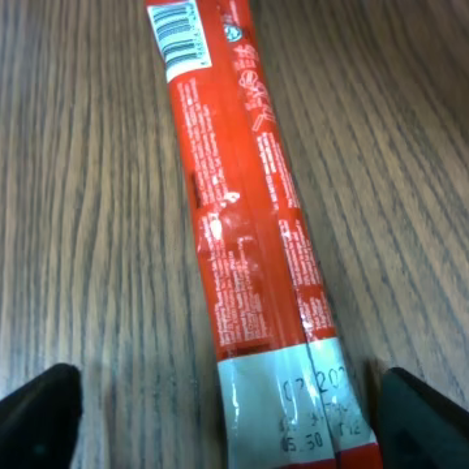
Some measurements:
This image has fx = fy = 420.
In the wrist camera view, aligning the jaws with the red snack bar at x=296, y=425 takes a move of 0.6 inches to the right and 0.3 inches down.
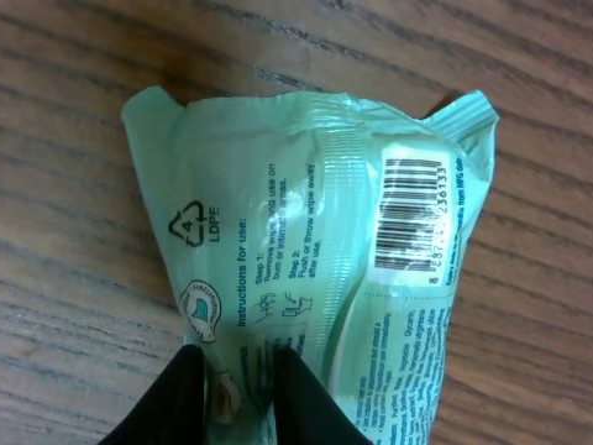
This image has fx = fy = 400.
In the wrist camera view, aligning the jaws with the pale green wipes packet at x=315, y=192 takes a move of 0.6 inches to the right and 1.7 inches up.
